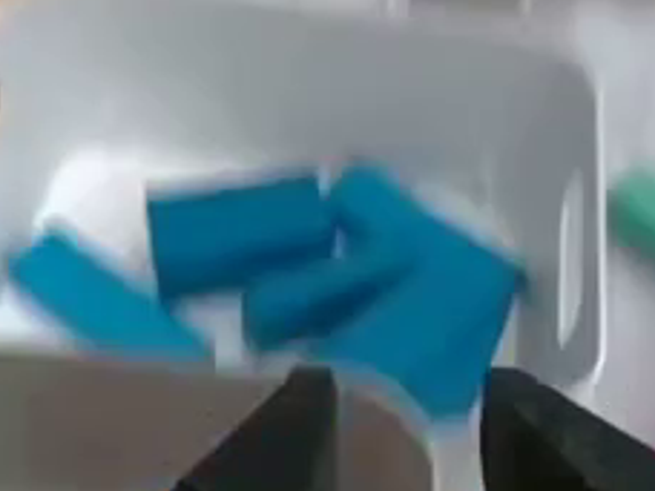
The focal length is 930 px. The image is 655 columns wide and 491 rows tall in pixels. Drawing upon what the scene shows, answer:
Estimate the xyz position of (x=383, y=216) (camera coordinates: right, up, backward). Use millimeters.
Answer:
(19, 10, -325)

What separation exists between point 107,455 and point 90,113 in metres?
0.142

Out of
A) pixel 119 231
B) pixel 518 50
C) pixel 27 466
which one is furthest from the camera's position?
pixel 119 231

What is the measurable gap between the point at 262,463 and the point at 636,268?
29.8 cm

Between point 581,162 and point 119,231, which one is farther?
point 119,231

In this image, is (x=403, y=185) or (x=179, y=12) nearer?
(x=179, y=12)

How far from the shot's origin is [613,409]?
314 mm

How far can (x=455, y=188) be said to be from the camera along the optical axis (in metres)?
0.350

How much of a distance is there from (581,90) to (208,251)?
0.130 meters

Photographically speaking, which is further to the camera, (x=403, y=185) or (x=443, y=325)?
(x=403, y=185)

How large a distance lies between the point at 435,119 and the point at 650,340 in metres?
0.110

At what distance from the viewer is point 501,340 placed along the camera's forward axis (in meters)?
0.305

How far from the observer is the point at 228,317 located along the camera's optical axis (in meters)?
0.316

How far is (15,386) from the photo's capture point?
235 mm

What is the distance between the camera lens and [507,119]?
0.323 meters

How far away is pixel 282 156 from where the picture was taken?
0.354 meters

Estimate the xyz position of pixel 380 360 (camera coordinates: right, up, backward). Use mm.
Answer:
(16, -34, -280)

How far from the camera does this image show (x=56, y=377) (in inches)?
9.11

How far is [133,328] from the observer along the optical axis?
0.298 metres

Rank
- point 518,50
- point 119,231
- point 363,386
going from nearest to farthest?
point 363,386 → point 518,50 → point 119,231

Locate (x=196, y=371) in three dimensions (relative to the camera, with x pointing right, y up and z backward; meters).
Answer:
(-0.031, -0.030, -0.224)

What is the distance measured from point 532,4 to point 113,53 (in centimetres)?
21.1

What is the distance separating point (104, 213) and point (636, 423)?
7.91 inches
